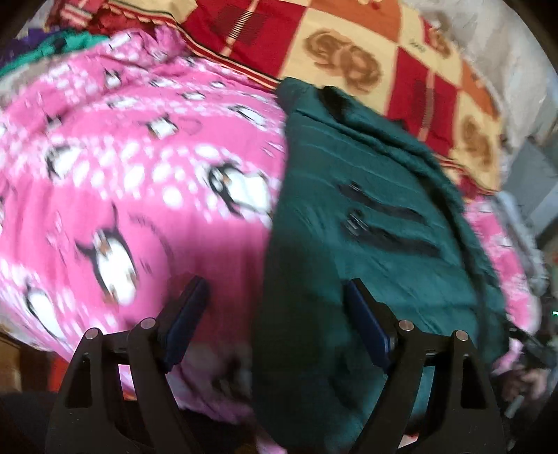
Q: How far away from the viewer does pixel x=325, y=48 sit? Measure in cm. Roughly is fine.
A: 37 cm or so.
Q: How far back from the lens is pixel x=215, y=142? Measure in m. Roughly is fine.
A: Roughly 0.17 m from the viewpoint.
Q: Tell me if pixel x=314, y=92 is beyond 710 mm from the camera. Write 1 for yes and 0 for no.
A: 0
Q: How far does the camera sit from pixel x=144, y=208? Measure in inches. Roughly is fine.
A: I'd say 5 in.
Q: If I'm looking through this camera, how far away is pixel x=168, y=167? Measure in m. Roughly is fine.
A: Close to 0.14 m.
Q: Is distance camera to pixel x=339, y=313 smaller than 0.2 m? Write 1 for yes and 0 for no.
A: 1
